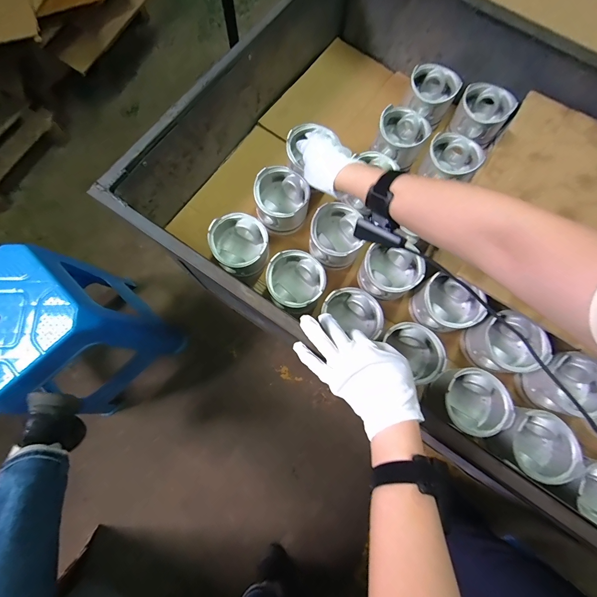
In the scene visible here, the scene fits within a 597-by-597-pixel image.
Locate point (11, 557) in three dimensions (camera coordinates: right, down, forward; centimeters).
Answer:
(-37.2, 33.6, 39.3)

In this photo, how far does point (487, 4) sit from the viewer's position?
56.7 centimetres

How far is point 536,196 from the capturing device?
0.567 m

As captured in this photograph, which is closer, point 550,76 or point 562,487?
point 562,487

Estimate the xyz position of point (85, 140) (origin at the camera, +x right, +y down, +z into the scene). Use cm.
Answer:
(-87.2, -64.8, 124.2)

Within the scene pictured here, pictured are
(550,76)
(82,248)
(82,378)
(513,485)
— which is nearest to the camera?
(513,485)

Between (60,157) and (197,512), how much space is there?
1.421 meters

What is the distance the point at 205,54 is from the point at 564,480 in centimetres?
195.4

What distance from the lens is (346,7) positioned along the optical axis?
709 millimetres

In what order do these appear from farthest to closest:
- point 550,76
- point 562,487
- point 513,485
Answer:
1. point 550,76
2. point 562,487
3. point 513,485

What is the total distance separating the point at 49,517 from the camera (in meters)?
0.470

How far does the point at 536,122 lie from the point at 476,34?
0.216 metres

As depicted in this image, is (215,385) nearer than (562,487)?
No

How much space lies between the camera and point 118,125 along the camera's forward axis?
1.314 metres

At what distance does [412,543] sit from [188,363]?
3.126 feet

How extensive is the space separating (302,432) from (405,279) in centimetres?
67.2

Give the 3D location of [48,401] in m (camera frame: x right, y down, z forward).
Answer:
(-0.479, 0.198, 0.581)

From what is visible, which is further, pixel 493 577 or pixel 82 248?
pixel 82 248

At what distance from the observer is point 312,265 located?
539 mm

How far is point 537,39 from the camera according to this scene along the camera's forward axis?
0.560 meters

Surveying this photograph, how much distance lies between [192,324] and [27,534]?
2.327ft

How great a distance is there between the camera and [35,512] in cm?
45.4

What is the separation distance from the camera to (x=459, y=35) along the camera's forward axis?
2.065ft
